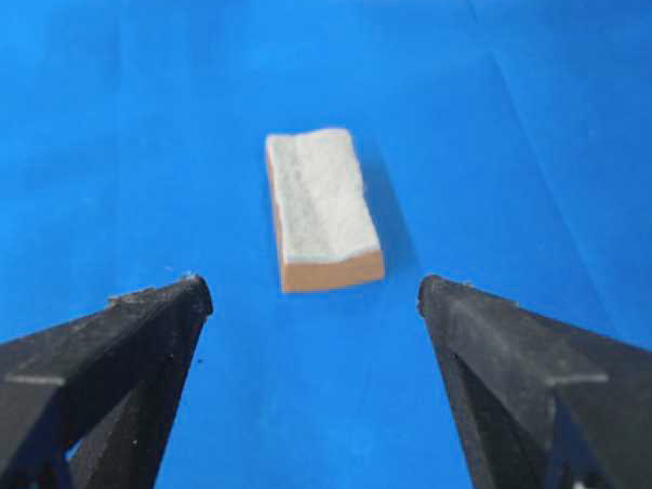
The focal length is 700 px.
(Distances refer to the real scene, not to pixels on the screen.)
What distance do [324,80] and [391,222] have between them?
0.481 feet

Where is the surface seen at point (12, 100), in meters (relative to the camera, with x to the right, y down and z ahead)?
(-0.232, -0.107, 0.521)

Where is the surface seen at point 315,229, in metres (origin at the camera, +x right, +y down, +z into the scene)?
(-0.006, -0.008, 0.394)

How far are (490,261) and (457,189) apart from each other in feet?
0.19

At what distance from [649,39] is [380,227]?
0.907ft

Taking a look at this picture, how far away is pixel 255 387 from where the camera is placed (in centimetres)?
35.9

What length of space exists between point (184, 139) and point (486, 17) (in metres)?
0.26

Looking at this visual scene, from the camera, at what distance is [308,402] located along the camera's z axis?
1.154ft

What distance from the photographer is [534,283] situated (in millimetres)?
392

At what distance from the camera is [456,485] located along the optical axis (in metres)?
0.32

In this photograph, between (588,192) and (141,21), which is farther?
(141,21)

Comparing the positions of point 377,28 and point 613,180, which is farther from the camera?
point 377,28

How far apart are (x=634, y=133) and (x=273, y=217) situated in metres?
0.25

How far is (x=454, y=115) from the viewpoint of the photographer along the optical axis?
48.7 cm

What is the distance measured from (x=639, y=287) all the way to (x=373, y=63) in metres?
0.25

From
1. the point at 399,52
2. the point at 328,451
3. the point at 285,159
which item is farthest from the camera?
the point at 399,52

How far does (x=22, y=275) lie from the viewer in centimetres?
41.3

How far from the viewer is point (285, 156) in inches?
17.05

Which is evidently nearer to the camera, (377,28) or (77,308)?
(77,308)

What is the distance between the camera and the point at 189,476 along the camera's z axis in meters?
0.33

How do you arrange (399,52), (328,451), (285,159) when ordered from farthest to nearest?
(399,52), (285,159), (328,451)

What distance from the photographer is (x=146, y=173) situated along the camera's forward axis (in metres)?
0.46

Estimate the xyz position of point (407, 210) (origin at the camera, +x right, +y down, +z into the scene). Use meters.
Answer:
(0.050, -0.021, 0.431)
